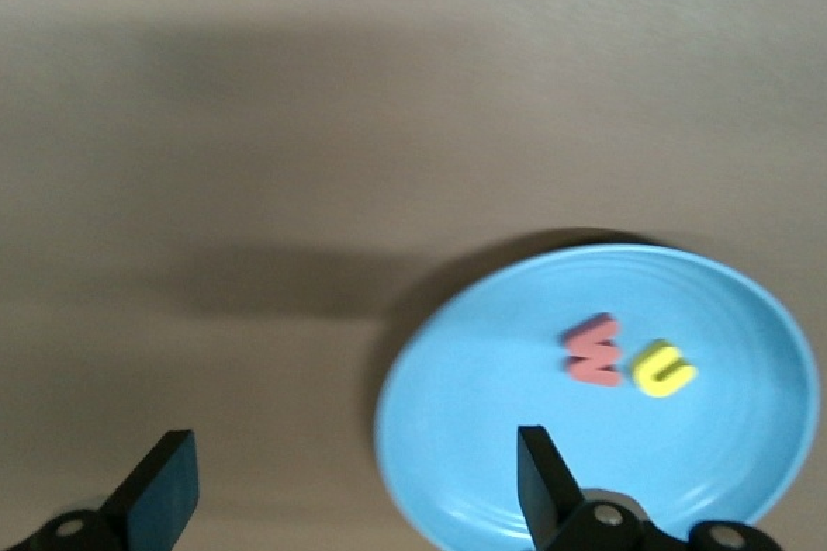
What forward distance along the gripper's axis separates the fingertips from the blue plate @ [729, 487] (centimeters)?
9.5 cm
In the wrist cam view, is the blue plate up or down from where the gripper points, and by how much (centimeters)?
down 7.6 cm
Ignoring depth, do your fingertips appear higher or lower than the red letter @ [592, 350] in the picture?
lower
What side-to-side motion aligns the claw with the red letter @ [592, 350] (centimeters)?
right 10.3 cm
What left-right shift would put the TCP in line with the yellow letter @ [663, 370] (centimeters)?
right 13.9 cm
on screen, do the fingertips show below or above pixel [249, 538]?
above
